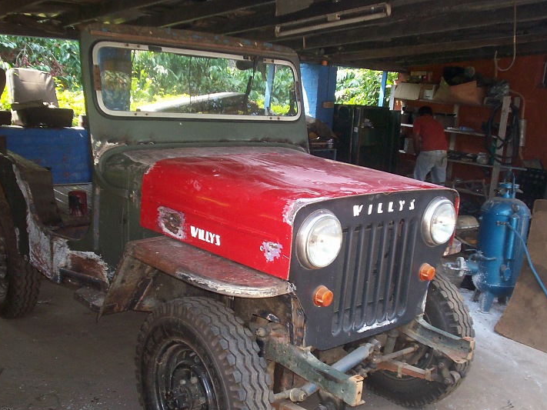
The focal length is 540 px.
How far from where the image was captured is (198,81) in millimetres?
3525

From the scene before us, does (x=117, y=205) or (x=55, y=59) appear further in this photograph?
(x=55, y=59)

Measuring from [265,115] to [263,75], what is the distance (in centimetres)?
28

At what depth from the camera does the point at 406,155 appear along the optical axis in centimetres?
1100

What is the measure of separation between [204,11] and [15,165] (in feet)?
8.51

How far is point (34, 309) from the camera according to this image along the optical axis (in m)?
4.36

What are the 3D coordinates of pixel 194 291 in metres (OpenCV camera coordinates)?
(-0.42, 0.46, 2.89)

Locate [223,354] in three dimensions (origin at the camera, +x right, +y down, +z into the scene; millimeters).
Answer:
(-210, 628, 2273)

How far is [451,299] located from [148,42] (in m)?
2.35

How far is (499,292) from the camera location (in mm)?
4961

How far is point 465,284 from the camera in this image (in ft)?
18.0

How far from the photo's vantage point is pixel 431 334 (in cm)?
286

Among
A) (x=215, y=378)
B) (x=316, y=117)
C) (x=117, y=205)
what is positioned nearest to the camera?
(x=215, y=378)

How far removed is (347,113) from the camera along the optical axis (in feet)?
33.9

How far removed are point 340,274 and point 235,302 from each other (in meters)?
0.58

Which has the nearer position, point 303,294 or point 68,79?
point 303,294

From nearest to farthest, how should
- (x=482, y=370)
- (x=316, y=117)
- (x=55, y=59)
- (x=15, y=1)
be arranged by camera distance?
1. (x=482, y=370)
2. (x=15, y=1)
3. (x=316, y=117)
4. (x=55, y=59)

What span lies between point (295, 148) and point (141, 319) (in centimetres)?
185

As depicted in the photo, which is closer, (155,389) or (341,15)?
(155,389)

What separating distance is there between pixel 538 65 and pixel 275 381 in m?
7.61

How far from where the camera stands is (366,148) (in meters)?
10.4

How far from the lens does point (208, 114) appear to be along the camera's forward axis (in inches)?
140

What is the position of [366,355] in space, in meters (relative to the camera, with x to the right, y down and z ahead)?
(0.46, 0.74, 2.65)
